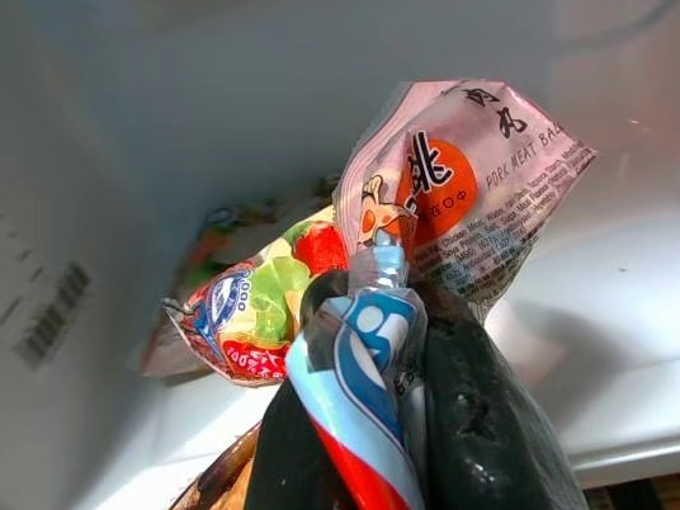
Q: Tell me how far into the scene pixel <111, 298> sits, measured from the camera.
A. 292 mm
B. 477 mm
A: A. 292 mm
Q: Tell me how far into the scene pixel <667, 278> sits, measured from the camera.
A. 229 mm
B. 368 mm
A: A. 229 mm
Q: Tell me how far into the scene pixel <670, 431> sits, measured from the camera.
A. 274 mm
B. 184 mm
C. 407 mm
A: B. 184 mm
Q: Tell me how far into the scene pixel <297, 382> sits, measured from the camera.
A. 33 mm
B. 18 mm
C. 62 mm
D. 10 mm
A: C. 62 mm
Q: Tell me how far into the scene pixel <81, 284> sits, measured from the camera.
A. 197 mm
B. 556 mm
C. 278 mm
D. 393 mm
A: C. 278 mm
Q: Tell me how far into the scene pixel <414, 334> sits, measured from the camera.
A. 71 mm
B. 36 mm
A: A. 71 mm
